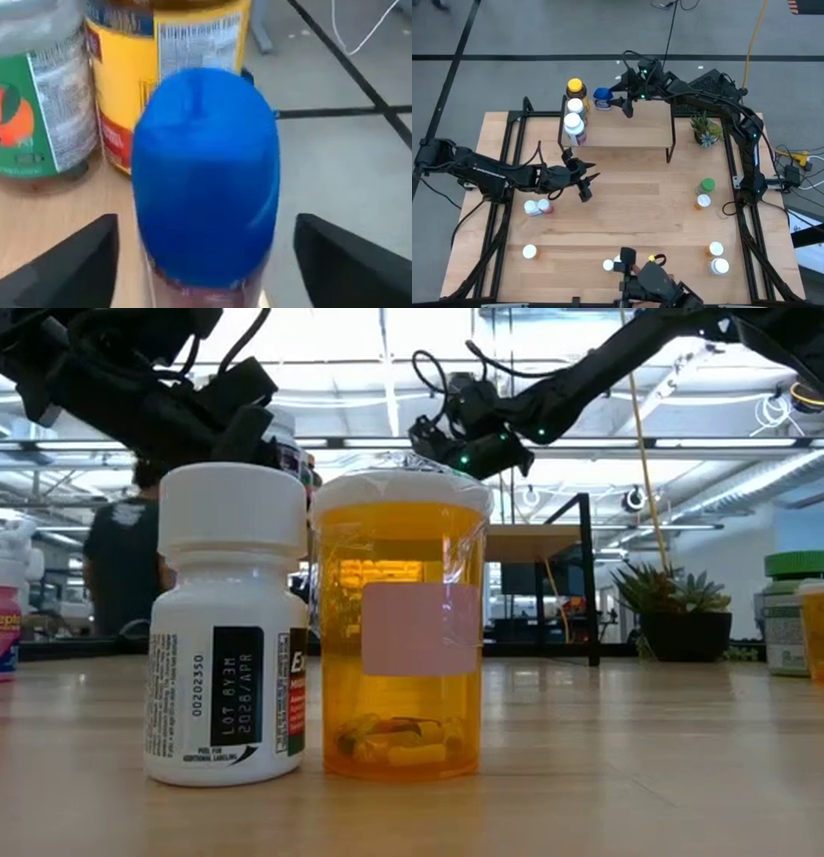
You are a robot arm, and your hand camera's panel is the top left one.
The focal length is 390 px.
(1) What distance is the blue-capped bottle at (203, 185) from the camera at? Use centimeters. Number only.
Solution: 8.6
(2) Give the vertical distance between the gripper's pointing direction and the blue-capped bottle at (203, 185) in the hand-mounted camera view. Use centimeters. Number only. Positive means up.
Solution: +2.0
